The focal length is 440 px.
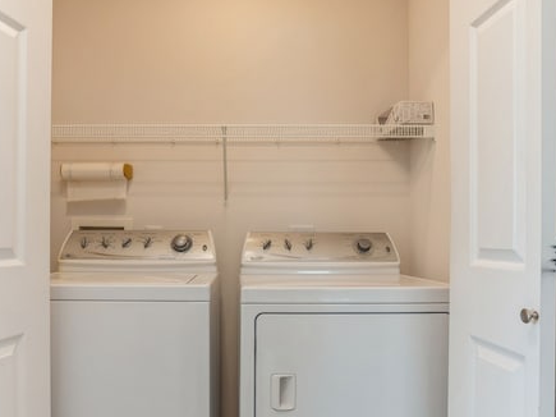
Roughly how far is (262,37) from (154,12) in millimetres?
570

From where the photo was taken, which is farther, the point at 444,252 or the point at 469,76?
the point at 444,252

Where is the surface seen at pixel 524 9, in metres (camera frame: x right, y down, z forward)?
(0.54, -0.43, 0.95)

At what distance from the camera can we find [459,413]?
122cm

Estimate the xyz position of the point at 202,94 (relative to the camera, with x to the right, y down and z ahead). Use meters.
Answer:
(-0.38, -0.59, 2.32)

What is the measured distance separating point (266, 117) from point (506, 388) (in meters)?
1.68

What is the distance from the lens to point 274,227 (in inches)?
90.3

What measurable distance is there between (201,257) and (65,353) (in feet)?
2.32

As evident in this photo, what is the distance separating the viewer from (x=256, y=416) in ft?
4.80

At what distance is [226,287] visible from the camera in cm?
229

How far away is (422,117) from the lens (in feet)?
6.41

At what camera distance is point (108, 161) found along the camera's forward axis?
2.31 meters

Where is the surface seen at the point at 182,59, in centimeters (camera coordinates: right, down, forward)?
(-49, -76, 233)

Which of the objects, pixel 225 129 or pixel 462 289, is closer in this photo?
pixel 462 289

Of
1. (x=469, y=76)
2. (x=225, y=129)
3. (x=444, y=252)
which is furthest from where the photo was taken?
(x=225, y=129)

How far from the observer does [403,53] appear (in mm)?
2302

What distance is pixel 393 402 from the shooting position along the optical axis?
1457 millimetres

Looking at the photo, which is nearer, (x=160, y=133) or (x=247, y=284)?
(x=247, y=284)

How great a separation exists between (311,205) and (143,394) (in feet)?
3.95

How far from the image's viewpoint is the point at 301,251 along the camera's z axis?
79.4 inches

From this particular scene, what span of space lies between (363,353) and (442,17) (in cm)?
139

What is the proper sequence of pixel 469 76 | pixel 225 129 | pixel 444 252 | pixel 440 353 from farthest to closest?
pixel 225 129 > pixel 444 252 > pixel 440 353 > pixel 469 76

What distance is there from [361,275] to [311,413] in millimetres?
665
